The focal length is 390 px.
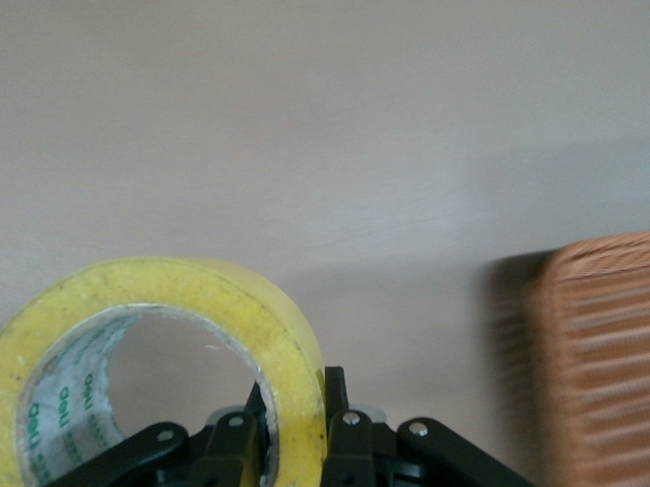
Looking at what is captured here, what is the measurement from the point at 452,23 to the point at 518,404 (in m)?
0.341

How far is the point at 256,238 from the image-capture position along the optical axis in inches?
12.03

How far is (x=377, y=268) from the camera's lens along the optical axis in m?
0.322

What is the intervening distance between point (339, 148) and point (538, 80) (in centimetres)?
20.7

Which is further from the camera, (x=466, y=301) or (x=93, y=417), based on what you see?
(x=466, y=301)

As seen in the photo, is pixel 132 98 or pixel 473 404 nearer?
pixel 132 98

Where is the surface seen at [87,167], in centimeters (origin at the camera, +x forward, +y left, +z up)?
(28.6, 17.6, 5.7)

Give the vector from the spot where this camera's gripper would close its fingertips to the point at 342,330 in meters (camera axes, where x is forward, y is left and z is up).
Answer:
(0.149, -0.023, -0.008)

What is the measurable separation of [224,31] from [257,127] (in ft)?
0.268

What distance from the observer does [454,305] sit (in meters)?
0.331

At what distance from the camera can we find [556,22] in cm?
37.4

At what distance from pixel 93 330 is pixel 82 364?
23 millimetres

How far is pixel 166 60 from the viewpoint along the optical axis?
30.2 cm

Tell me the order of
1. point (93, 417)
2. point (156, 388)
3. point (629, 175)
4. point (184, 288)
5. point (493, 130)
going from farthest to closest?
point (629, 175)
point (493, 130)
point (156, 388)
point (93, 417)
point (184, 288)

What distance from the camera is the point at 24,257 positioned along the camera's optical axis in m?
0.273

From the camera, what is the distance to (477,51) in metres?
0.355

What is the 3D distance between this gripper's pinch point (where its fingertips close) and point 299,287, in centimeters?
14.8

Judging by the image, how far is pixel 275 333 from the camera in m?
0.117

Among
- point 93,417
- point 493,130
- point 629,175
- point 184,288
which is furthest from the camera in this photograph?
point 629,175

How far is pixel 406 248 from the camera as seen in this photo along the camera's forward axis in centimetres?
32.8

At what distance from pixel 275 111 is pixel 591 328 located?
0.335 m

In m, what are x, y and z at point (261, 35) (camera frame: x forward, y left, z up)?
(0.318, 0.054, 0.172)

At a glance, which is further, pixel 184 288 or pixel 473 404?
pixel 473 404

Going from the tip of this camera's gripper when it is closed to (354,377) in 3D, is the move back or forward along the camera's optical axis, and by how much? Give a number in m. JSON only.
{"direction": "forward", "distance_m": 0.148}

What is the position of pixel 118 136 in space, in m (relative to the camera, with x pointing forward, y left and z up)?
(0.291, 0.156, 0.081)

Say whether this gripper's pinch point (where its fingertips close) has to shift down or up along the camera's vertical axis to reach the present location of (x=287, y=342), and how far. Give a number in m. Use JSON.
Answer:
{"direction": "up", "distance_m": 0.031}

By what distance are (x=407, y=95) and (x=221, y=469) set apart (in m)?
0.322
